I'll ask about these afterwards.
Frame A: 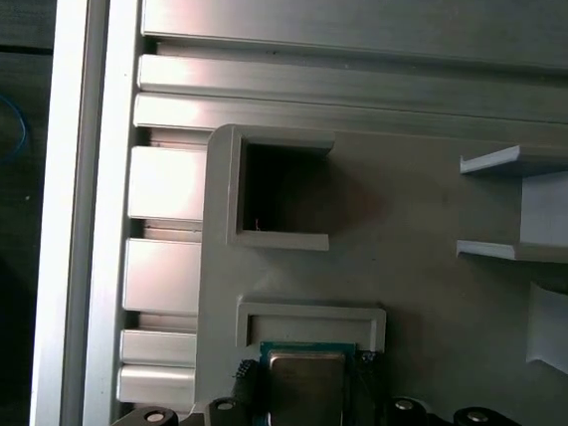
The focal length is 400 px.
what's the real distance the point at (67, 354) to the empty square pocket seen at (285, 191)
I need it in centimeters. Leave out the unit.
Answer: 11.9
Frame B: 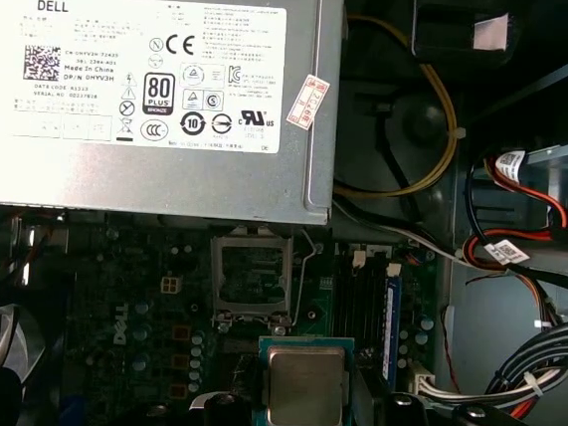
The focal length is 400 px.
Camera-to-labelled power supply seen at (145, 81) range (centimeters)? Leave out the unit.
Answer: 11.2
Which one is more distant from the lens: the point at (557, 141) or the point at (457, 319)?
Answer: point at (457, 319)
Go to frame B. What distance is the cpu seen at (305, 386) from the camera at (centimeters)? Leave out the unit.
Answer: 14.9
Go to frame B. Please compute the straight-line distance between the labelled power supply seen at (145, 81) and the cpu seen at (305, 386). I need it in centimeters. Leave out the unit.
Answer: 12.0
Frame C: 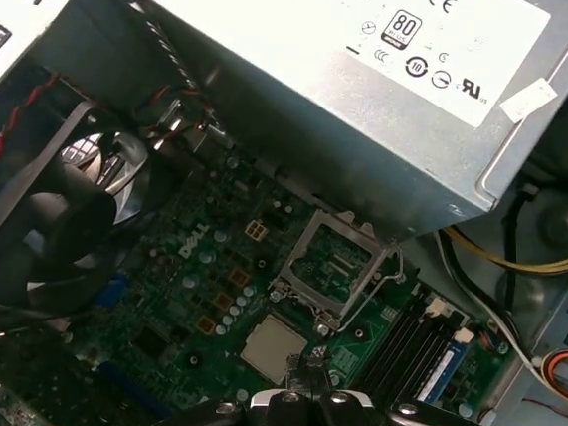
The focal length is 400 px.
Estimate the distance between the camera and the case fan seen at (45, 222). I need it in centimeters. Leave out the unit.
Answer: 14.9
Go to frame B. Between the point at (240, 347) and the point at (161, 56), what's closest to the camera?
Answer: point at (161, 56)
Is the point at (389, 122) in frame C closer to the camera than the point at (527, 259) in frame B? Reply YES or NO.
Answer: YES
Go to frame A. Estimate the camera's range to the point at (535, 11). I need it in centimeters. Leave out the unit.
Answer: 17.6
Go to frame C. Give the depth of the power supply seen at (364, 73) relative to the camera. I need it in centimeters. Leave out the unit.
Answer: 12.1
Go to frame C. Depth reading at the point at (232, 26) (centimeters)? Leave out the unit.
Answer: 12.7
